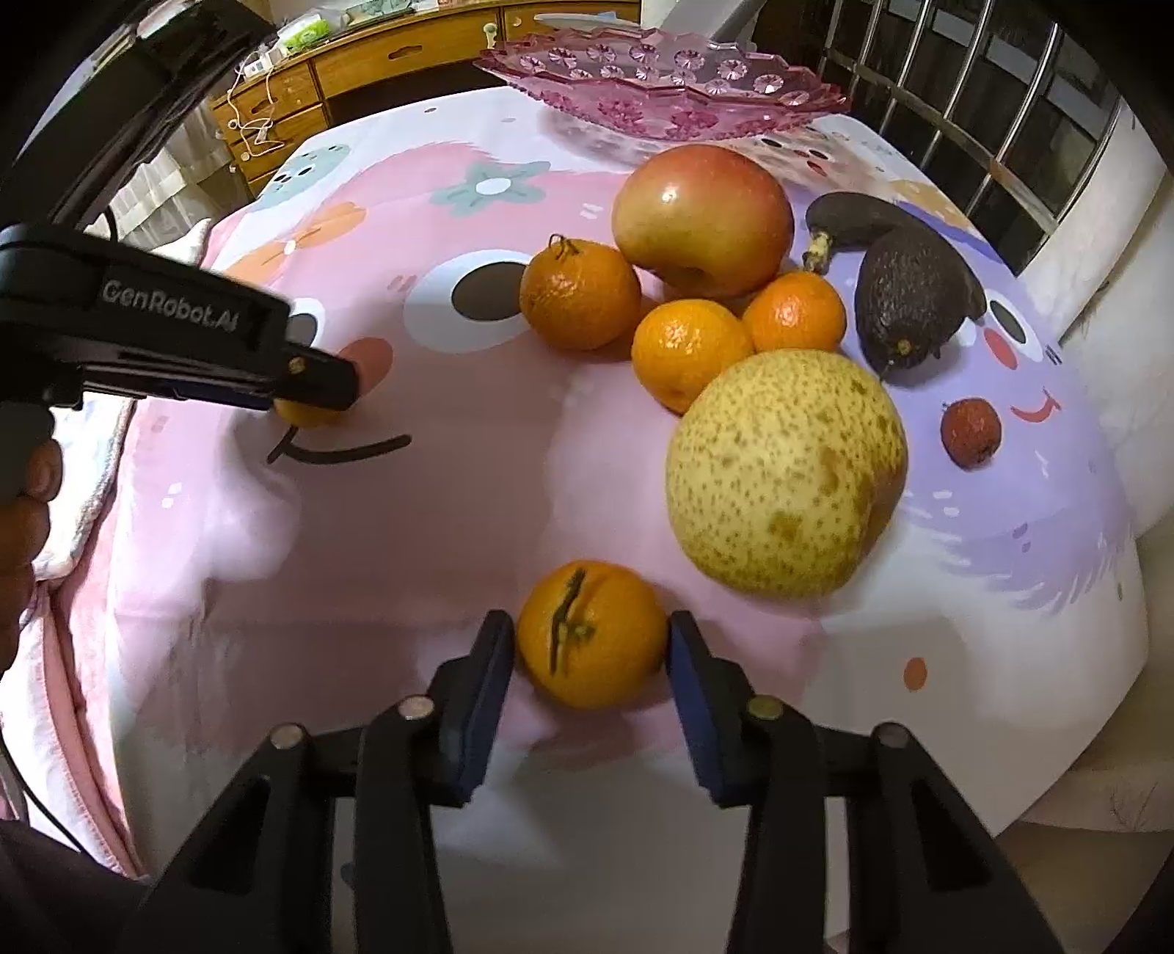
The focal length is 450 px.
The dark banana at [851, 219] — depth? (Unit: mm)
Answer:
183mm.
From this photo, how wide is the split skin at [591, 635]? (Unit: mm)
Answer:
38mm.
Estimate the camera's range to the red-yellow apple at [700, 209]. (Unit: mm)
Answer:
115mm.
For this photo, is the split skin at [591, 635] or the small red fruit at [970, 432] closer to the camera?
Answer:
The split skin.
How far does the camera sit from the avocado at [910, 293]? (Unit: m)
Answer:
0.133m.
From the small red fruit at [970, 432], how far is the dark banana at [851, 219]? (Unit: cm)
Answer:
13.9cm.
